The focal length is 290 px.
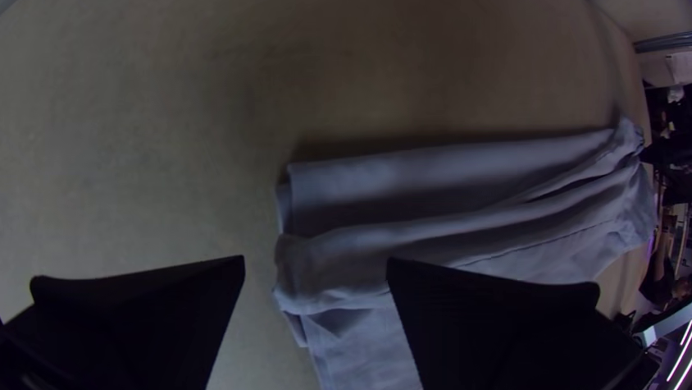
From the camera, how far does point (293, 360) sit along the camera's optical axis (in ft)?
0.536

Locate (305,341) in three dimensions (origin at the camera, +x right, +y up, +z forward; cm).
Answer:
(-2.3, -9.2, 16.0)

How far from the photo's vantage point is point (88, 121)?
0.367 feet

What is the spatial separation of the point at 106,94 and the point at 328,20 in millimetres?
142

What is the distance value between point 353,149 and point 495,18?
18.9 cm

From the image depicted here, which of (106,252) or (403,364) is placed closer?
(106,252)

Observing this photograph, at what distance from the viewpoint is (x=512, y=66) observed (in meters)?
0.198

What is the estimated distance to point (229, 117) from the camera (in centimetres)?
13.8

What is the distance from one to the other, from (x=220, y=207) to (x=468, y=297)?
127 mm

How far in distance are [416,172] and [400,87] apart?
0.053 meters

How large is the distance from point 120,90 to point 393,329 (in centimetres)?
22.8

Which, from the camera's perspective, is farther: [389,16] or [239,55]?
[389,16]

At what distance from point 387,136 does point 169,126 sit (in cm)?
12.5

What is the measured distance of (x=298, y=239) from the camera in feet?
0.486

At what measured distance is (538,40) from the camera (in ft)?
0.704

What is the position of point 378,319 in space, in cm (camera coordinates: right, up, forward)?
(2.2, -7.9, 16.8)

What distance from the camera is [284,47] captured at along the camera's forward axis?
14.2 centimetres

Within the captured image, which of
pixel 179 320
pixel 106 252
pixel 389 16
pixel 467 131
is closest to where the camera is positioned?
pixel 179 320

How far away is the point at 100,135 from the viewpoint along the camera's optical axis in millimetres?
116

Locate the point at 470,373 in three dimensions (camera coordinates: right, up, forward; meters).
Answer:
(0.035, -0.048, 0.060)

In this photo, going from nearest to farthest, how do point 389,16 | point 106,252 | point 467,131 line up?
point 106,252 < point 389,16 < point 467,131

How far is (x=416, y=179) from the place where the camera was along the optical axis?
0.166 meters

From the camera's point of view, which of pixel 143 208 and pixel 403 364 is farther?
pixel 403 364
